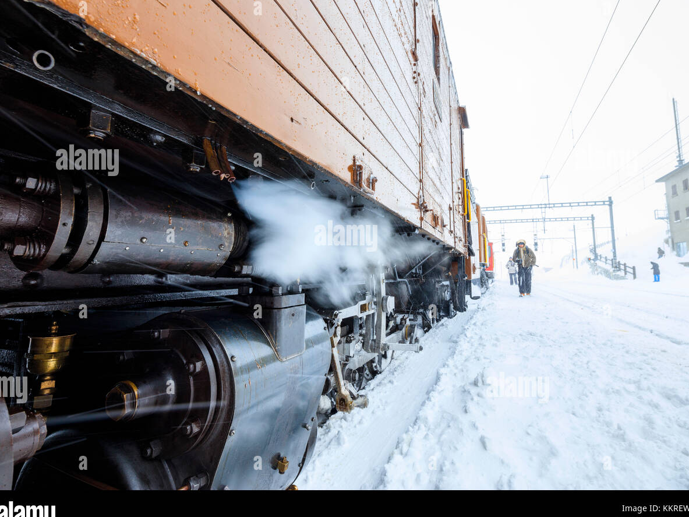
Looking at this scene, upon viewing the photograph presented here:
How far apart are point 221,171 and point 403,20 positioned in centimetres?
293

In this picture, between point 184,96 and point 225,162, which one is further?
point 225,162

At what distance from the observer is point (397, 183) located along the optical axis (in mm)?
2547

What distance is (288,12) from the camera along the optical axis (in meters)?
1.25

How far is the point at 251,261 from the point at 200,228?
45 centimetres

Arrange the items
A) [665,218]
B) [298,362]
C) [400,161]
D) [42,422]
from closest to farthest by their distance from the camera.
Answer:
1. [42,422]
2. [298,362]
3. [400,161]
4. [665,218]

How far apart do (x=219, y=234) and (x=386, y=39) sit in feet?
6.66

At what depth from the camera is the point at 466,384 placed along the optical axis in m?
3.72

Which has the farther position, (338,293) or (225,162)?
(338,293)

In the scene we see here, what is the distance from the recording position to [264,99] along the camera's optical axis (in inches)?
42.6

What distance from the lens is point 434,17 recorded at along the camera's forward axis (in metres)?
4.96

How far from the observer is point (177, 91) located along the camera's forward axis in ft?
2.65

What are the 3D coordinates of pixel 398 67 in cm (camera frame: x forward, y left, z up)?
(286, -47, 165)

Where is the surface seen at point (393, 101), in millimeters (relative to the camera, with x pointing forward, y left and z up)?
(2652, -396, 1258)

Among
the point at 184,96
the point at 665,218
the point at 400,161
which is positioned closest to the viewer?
the point at 184,96

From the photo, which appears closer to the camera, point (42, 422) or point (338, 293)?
point (42, 422)

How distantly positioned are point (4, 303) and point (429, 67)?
16.1 ft

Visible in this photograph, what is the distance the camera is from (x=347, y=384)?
236 centimetres

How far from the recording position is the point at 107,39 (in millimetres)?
623

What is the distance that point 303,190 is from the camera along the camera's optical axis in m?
1.77

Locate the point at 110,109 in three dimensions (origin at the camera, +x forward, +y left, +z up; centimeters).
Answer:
(85, 60, 38)

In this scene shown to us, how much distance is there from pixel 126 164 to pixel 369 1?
185cm

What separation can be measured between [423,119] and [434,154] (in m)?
0.83
